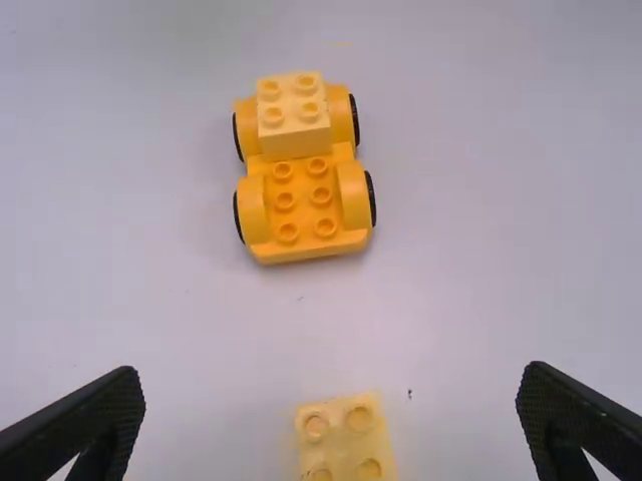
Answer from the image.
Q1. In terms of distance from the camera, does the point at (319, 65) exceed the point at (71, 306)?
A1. yes

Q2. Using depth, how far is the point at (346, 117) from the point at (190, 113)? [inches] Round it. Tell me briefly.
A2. Around 4 in.

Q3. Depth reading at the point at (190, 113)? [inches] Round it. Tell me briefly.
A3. I'd estimate 9 in.

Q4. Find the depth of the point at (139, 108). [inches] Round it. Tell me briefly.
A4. Looks like 9 in.

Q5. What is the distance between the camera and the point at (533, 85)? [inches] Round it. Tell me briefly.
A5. Estimated at 9 in.

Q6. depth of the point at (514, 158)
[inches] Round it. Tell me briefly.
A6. It's roughly 8 in from the lens.

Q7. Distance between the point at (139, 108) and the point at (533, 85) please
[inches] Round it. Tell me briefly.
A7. Roughly 9 in in a straight line.

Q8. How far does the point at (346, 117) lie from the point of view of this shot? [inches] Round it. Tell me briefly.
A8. That's 7 in.

